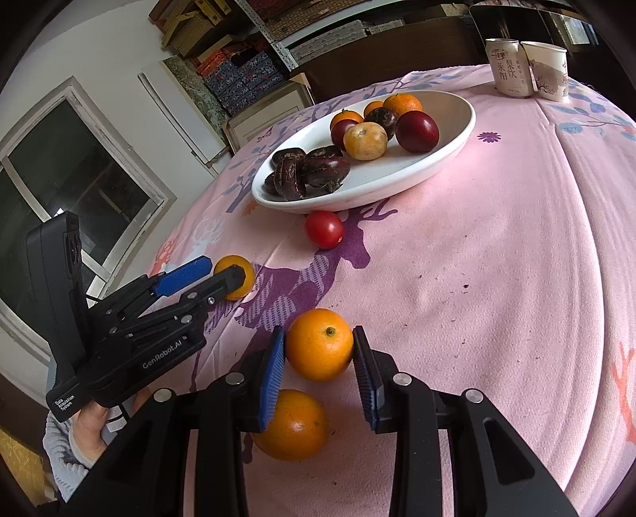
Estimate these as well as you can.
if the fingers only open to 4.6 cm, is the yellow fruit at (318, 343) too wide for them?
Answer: no
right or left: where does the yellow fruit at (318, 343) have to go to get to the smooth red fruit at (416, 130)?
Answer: right
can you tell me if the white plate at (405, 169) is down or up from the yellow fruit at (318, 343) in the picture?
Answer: up
